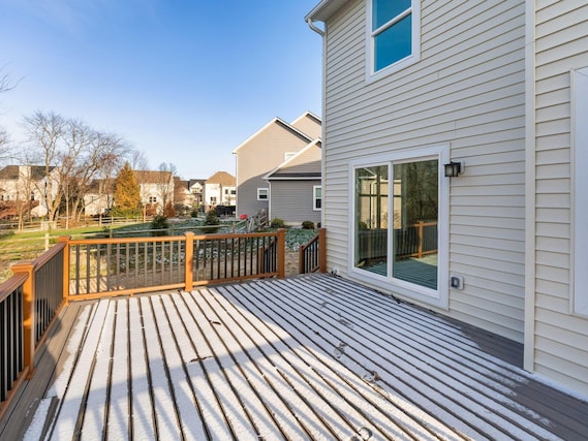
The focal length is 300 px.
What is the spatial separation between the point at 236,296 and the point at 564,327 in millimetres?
3395

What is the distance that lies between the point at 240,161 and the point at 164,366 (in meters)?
18.3

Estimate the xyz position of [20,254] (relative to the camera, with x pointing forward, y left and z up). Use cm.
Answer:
(1003, 933, -116)

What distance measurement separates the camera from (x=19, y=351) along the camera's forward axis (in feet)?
6.90

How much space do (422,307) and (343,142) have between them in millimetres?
2986

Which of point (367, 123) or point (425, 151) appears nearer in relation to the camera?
point (425, 151)

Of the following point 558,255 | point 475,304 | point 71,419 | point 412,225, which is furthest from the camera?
point 412,225

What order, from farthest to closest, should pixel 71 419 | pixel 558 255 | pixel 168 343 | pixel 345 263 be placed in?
pixel 345 263 → pixel 168 343 → pixel 558 255 → pixel 71 419

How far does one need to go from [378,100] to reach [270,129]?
1623 cm

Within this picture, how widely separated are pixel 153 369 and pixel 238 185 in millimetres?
18310

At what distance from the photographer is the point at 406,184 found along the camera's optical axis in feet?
13.5

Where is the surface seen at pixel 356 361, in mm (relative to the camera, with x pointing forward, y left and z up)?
(2474, -506, -1157)

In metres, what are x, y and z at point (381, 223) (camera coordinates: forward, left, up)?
(4.46, -1.29, -0.04)

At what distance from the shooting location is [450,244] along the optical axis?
3.53 metres

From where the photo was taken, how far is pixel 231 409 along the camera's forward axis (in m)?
1.88

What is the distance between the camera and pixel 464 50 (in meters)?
3.38

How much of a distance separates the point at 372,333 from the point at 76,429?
95.7 inches

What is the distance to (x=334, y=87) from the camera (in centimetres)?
556

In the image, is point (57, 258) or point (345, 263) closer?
point (57, 258)

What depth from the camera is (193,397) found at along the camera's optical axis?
1990 mm

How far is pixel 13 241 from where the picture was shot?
8.58 metres

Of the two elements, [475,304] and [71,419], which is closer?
[71,419]

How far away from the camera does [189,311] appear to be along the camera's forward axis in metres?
3.59
